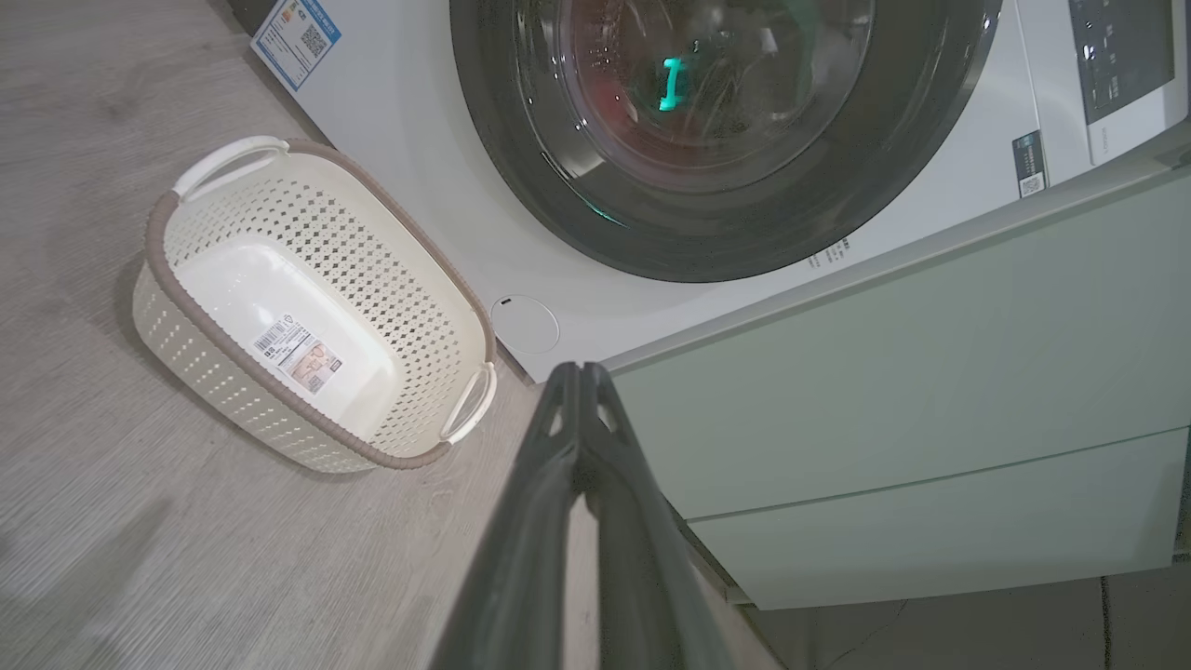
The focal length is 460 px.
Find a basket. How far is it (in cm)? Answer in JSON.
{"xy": [308, 313], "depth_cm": 52.4}
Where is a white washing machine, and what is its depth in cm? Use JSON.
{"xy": [655, 156], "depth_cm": 52.7}
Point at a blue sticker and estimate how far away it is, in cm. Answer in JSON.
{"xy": [300, 33], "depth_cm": 53.9}
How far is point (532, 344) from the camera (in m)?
0.745
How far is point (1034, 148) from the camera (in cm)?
42.1
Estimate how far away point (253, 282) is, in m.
0.486
